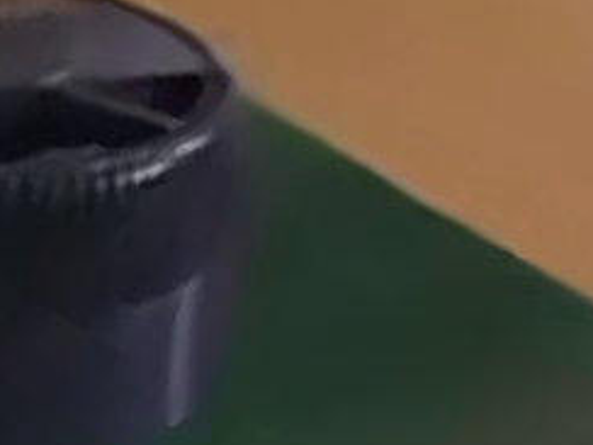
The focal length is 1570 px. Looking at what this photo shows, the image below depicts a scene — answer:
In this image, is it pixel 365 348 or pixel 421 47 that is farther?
pixel 421 47

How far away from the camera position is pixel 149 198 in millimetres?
643

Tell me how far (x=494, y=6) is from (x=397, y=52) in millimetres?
203

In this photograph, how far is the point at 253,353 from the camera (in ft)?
2.981

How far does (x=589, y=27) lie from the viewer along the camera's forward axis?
4.950ft

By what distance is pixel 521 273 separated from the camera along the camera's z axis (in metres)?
0.849

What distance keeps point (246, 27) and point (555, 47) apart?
0.437 meters

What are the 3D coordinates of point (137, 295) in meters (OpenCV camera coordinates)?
(-0.066, 0.030, 0.644)

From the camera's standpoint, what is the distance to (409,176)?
1.885m

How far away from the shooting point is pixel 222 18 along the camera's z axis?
6.121ft

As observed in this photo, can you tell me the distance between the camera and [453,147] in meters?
1.800

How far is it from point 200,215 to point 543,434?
0.315 m

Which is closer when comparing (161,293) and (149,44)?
(161,293)

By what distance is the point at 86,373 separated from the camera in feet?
2.157

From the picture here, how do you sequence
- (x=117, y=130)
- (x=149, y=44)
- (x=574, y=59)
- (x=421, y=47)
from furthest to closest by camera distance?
(x=421, y=47) → (x=574, y=59) → (x=149, y=44) → (x=117, y=130)

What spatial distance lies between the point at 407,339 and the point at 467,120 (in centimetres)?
90.6

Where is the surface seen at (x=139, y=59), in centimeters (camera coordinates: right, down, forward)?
(-7.4, -7.7, 74.1)

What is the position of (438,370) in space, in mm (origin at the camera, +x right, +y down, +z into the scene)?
(80, 83, 889)

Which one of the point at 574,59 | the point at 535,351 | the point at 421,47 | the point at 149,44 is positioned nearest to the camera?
the point at 149,44

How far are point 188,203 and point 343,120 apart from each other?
1.256m

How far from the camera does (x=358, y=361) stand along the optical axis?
2.943ft

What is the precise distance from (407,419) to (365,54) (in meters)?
0.941

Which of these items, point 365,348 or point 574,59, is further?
point 574,59
